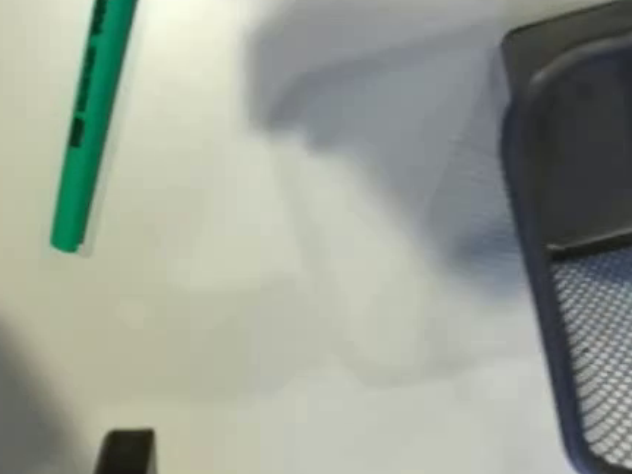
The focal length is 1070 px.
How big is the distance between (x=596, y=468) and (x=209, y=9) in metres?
0.16

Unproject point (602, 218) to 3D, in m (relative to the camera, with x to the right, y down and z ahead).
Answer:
(0.083, -0.005, 0.323)

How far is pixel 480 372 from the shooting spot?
0.34 meters

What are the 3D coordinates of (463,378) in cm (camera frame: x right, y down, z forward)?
(4.6, 4.5, 34.2)

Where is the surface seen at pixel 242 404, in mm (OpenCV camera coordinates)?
(-24, 55, 345)

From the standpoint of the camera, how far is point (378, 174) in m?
0.32

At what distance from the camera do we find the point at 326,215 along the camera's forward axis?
0.32 m

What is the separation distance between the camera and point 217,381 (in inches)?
13.46

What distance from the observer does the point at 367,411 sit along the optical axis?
1.136 ft

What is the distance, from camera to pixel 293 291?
1.087 ft

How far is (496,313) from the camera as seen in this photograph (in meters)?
0.34

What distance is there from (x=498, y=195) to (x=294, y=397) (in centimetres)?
9.0

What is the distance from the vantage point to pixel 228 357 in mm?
339

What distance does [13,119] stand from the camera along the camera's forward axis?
311mm

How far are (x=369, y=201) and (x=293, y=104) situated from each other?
36 mm
